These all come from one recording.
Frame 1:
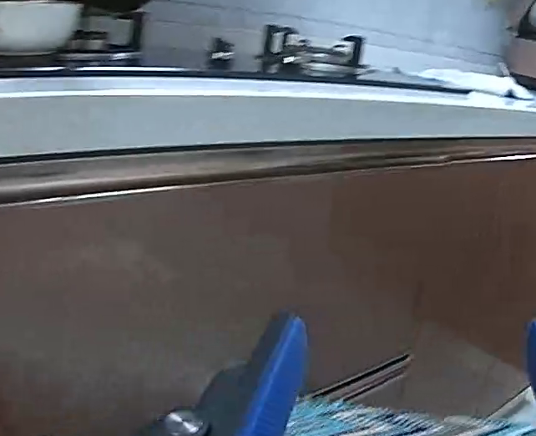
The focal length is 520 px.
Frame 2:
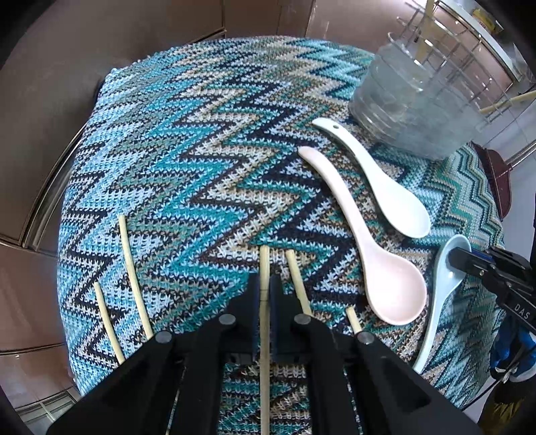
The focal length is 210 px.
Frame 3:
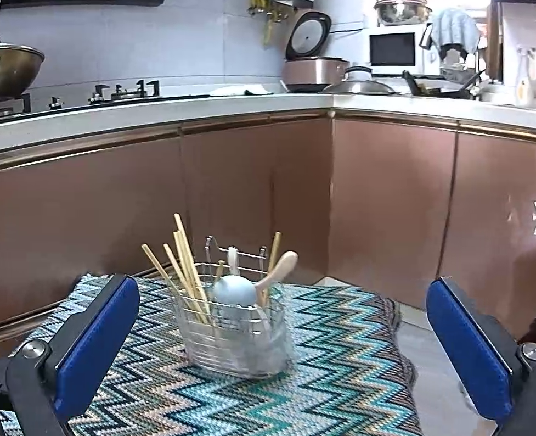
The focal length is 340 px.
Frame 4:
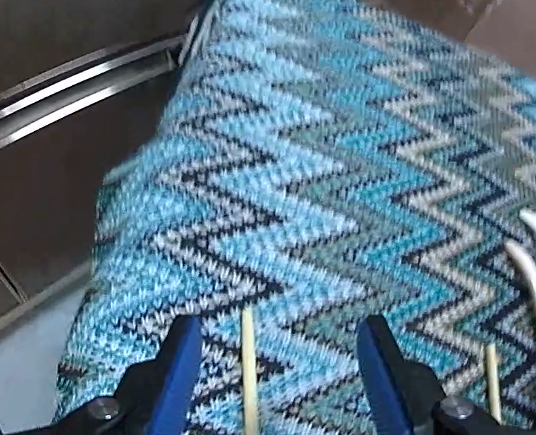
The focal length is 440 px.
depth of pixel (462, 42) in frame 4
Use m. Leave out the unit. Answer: 1.030
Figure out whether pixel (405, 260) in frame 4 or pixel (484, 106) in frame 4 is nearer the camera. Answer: pixel (405, 260) in frame 4
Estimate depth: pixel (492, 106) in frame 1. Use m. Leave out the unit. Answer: 0.652
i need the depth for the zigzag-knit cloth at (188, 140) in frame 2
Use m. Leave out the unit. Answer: 0.147
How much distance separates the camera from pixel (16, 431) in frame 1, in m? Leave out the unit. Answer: 0.423
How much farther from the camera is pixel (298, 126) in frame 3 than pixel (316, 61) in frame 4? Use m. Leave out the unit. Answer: 0.725
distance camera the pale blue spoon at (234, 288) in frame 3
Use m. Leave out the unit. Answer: 0.368
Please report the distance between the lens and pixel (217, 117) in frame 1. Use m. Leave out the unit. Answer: 0.431
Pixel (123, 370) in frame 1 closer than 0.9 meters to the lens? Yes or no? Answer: yes
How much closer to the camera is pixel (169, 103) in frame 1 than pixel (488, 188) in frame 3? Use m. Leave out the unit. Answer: 0.419
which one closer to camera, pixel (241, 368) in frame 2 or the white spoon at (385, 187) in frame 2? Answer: pixel (241, 368) in frame 2
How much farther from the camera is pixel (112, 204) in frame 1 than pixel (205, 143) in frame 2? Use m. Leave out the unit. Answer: 0.265
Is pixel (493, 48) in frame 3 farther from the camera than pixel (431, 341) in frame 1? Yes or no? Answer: yes
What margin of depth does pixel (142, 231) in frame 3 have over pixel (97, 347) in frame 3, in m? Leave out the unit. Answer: 0.647
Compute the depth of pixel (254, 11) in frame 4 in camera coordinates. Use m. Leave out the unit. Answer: 0.314
